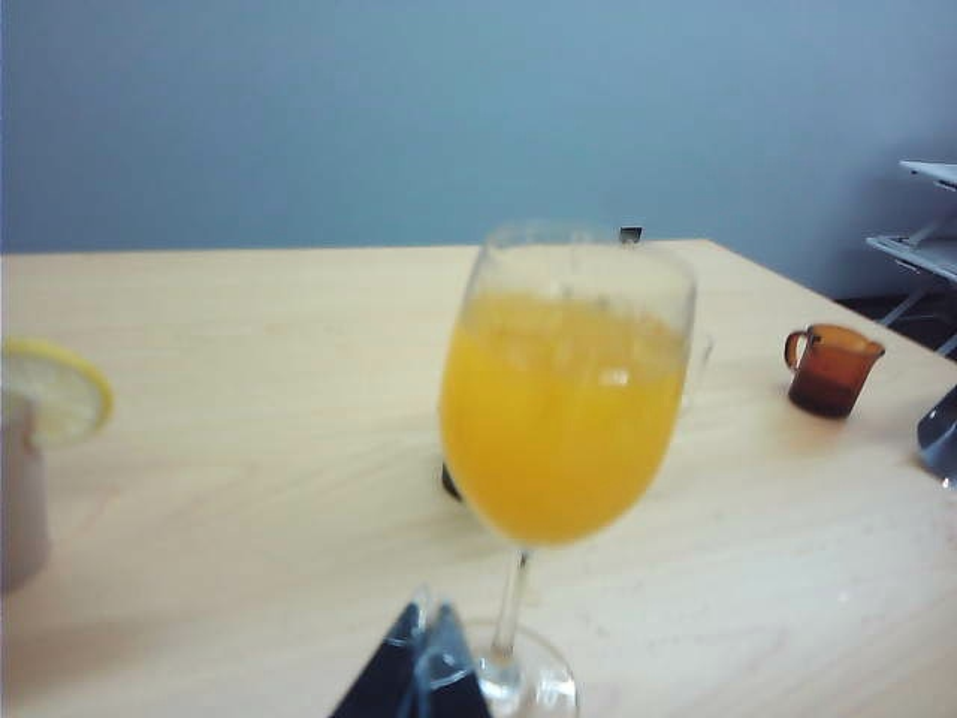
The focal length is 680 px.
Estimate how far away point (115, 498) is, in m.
0.366
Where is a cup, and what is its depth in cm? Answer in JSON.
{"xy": [835, 362], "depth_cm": 53.6}
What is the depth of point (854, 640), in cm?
34.6
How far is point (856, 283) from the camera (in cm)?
317.2
